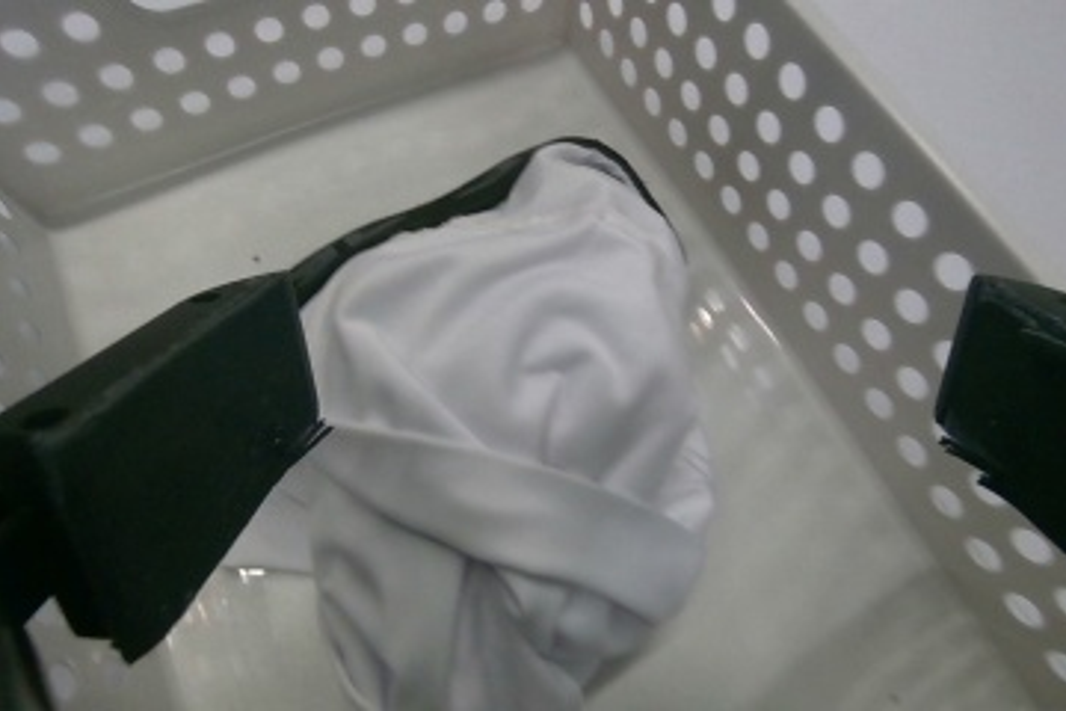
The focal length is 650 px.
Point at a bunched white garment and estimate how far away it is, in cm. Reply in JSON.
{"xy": [522, 431], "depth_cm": 12.0}
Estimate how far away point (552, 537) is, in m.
0.115
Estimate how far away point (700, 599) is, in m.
0.174
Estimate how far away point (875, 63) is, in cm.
26.2
